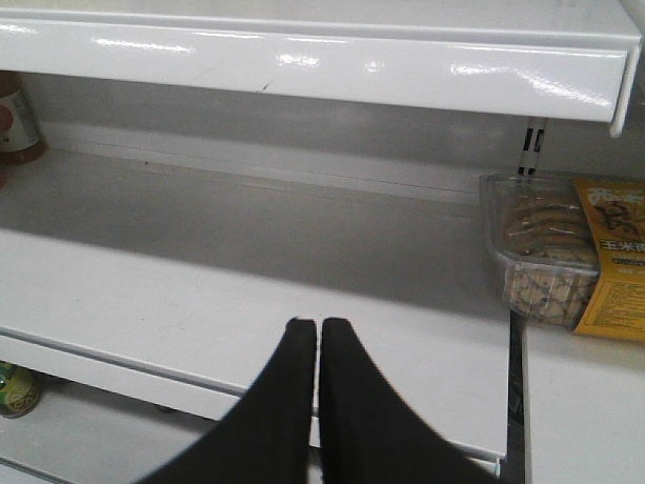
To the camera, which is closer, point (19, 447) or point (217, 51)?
point (217, 51)

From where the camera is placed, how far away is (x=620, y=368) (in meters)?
0.451

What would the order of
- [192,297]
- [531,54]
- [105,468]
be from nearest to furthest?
[531,54]
[192,297]
[105,468]

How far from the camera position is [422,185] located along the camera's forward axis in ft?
2.209

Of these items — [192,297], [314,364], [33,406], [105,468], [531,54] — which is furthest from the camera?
[33,406]

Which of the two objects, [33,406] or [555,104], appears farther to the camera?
[33,406]

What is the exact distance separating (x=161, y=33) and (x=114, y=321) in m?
0.335

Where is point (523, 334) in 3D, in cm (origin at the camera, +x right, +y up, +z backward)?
(18.7, -8.6, -49.0)

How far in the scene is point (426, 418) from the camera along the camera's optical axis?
16.65 inches

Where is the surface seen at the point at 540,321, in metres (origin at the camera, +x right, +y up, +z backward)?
(0.201, -0.073, -0.486)

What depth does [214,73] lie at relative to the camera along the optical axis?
272mm

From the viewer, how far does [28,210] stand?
69.3 cm

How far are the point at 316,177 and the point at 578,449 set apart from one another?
0.450 meters

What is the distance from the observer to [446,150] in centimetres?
63.7

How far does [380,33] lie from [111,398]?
73.9 centimetres

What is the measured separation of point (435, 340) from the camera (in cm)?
48.7

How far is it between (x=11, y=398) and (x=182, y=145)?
44.9 centimetres

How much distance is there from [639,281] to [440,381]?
176mm

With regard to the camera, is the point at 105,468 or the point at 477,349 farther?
the point at 105,468

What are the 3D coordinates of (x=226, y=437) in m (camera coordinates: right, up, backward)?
(-0.013, -0.026, -0.071)

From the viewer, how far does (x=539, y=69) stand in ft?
0.726

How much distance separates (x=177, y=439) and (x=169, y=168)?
1.296 ft

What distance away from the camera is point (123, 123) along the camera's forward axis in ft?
2.550
